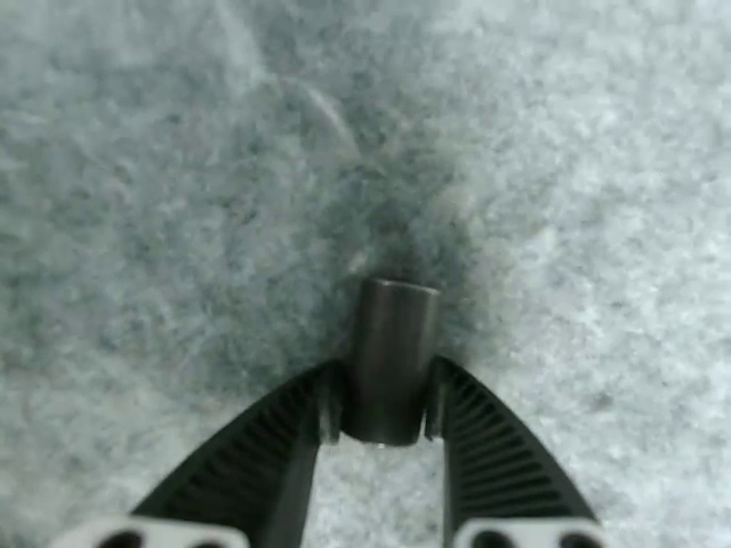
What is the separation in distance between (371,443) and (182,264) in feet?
0.184

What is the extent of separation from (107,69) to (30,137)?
0.020m

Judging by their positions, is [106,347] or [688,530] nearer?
[106,347]

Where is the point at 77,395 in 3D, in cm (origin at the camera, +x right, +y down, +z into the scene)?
(-6.3, 2.5, 10.8)

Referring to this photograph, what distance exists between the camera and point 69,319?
0.106m

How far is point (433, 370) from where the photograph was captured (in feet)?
0.375

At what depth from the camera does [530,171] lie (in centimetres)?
12.0

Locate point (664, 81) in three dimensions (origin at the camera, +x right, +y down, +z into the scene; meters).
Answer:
(0.068, -0.046, 0.124)

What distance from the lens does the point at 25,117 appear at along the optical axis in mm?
102

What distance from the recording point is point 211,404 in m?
0.112

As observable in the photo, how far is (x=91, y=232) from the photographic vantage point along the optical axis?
10.6 centimetres

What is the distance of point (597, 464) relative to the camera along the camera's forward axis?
0.421ft

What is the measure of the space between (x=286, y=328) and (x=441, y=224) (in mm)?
42

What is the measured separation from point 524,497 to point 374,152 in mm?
74

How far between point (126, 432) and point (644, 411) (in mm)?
122

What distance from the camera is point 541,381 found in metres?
0.124

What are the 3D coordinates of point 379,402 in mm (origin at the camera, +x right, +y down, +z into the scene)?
(0, 27, 110)

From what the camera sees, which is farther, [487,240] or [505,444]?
[487,240]

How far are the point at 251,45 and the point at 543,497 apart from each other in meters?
0.102

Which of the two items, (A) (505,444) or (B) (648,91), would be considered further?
(B) (648,91)

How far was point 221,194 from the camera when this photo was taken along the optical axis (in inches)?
4.29
